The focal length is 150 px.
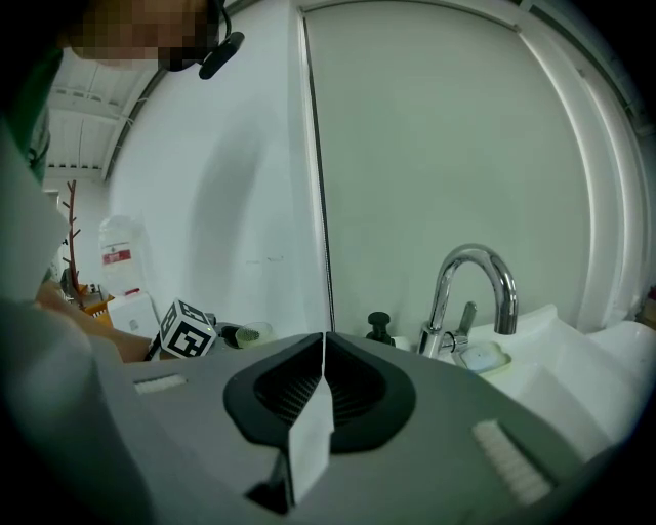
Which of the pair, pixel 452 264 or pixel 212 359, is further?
pixel 452 264

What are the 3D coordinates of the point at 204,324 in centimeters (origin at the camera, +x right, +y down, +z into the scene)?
(-19.4, 10.1, 19.6)

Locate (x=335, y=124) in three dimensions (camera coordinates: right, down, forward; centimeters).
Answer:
(2.2, -38.5, 35.7)

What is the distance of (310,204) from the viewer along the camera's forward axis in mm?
327

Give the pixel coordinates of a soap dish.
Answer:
[481,357]

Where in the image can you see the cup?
(252, 332)

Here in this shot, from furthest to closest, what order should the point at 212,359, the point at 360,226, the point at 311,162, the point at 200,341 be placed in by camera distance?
1. the point at 360,226
2. the point at 311,162
3. the point at 200,341
4. the point at 212,359

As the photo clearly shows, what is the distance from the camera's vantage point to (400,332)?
0.44m

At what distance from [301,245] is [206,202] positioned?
33.3 centimetres

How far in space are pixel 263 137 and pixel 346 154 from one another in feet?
0.72

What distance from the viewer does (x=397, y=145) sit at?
13.83 inches

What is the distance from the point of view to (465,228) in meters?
0.35

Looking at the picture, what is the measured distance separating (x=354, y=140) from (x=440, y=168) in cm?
25.2

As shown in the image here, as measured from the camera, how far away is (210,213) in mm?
380

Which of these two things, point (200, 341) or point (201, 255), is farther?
point (201, 255)

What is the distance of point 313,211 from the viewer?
1.095 feet

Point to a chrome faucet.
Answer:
(505, 297)

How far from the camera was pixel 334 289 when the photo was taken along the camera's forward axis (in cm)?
44.8

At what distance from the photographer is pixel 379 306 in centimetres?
43.5

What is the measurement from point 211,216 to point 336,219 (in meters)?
0.36
